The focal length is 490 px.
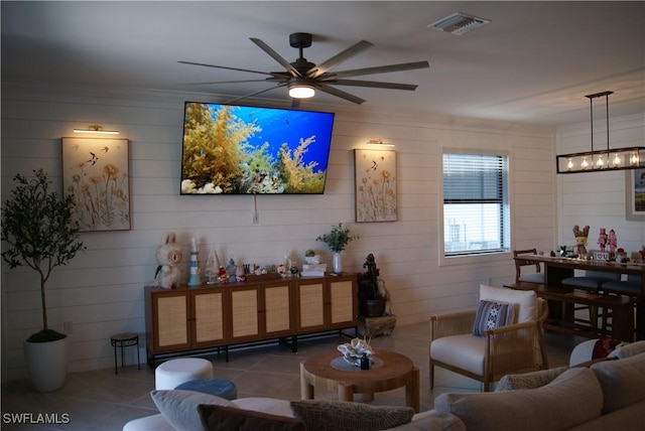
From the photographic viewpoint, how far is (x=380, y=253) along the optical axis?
20.5ft

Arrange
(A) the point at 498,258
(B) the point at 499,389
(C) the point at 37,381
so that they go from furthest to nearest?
(A) the point at 498,258 > (C) the point at 37,381 > (B) the point at 499,389

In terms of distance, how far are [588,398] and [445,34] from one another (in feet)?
8.62

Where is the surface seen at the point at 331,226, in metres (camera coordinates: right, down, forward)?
(0.10, 0.13, 5.91)

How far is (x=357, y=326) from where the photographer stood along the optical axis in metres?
5.73

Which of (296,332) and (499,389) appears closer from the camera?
(499,389)

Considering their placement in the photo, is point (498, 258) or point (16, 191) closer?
point (16, 191)

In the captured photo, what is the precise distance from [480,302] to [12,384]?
4.21 m

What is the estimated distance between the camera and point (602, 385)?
2078 millimetres

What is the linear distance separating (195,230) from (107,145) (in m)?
1.20

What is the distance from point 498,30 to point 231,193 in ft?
9.99

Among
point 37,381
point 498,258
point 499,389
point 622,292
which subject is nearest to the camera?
point 499,389

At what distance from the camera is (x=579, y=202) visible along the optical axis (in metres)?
7.52

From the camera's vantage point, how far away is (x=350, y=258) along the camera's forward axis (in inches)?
237

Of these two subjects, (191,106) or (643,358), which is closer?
(643,358)

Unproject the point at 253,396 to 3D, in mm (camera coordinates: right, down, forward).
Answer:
(-574, 1503, 4039)

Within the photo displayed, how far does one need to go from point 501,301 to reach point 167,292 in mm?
3012

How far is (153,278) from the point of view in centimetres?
499

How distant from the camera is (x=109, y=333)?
482cm

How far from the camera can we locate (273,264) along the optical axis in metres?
5.57

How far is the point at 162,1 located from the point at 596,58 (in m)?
3.60

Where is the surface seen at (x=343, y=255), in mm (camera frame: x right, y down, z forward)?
(254, 489, 5973)

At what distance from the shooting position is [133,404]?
3.88 m
